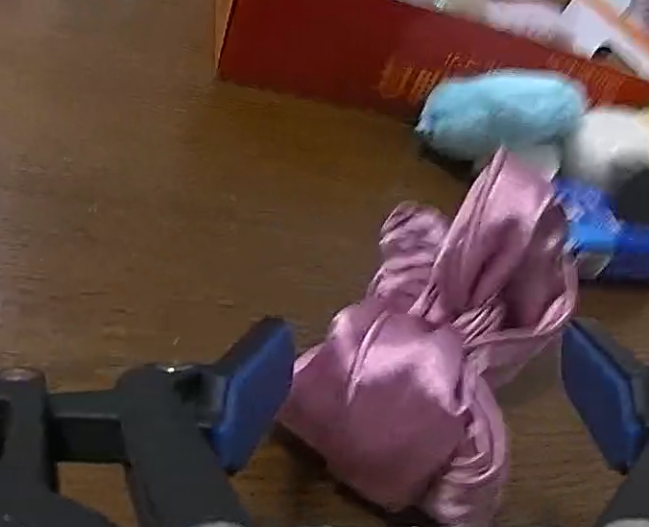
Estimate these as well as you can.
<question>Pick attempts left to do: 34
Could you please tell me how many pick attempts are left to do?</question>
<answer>There are 34 pick attempts left to do.</answer>
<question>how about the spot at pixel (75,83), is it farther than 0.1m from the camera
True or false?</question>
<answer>True.</answer>
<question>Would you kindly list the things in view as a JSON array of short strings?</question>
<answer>["knotted pink-purple satin cloth", "red box with items inside", "fuzzy light blue object", "white object", "blue packet or box", "black gripper jaws with blue pads", "brown wooden surface"]</answer>
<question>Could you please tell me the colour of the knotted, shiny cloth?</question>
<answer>The knotted, shiny cloth is a pinkish purple.</answer>
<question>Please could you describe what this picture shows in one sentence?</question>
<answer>A gripper with blue-padded jaws is positioned around a knotted, shiny cloth on a brown wooden surface, with a box and several other objects behind it.</answer>
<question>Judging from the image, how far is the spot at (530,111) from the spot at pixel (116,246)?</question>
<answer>0.198m.</answer>
